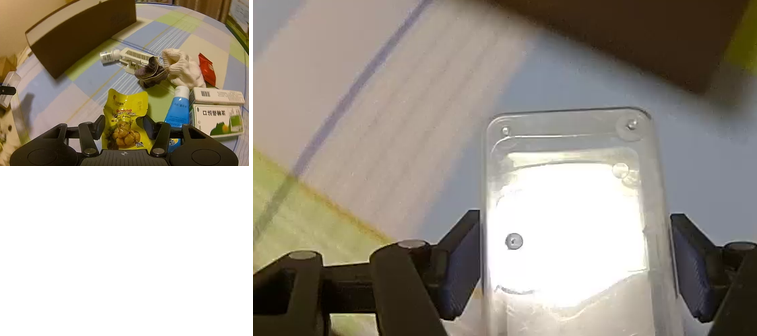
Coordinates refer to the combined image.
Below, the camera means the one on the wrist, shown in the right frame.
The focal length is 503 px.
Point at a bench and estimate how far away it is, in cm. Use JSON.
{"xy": [428, 78], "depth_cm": 25.3}
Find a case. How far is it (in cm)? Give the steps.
Position in the image: (573, 233)
Opposite edges: (483, 236), (669, 236)
Size in the image = 669 − 483 = 186 px
True size ≈ 4.7 cm
Depth = focal length × true size / size in the image = 503 × 4.7 / 186 = 12.7 cm
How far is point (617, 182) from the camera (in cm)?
13.2
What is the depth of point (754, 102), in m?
0.260
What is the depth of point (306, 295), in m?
0.072
